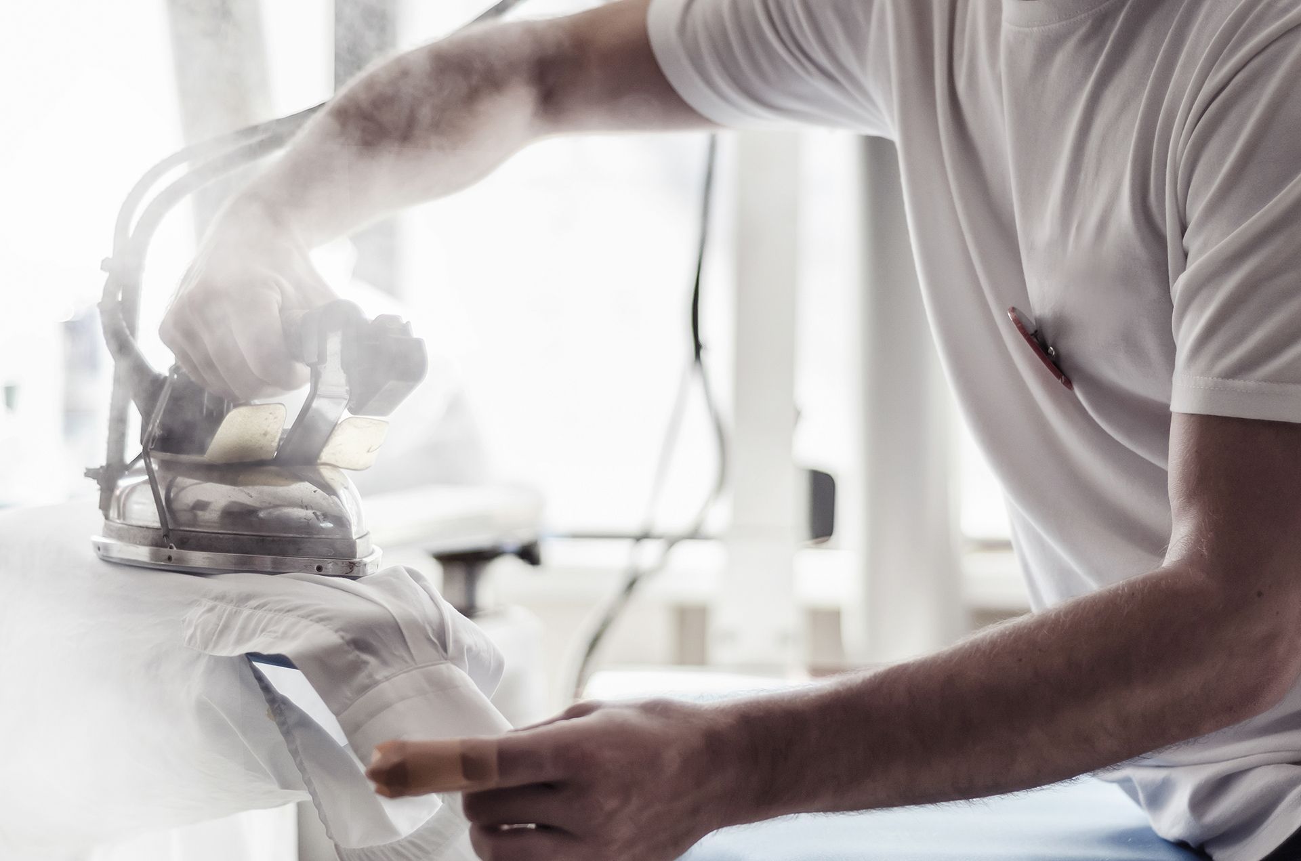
Operator: Check whether the shirt cuff at [419, 709] lies at a greater depth than the red pen at [1039, 345].
Robot: No.
Operator: Distance of the black cable at [667, 452] from the lens?
Robot: Approx. 131.0 centimeters.
Operator: Which is at a greater distance from the camera, the surface at [148, 57] or the surface at [817, 233]?
Robot: The surface at [817, 233].
Operator: In the actual world, the steam iron at [230, 446] is how far from the shirt cuff at [419, 709]?
Robot: Approx. 20.7 centimeters.
Operator: Where along the depth axis is the steam iron at [230, 446], counting from the camera?
Robot: Approx. 97.5 centimeters.
Operator: what is distance between the red pen at [1039, 345] and the black cable at [667, 452]
Robot: Approx. 32.4 centimeters.
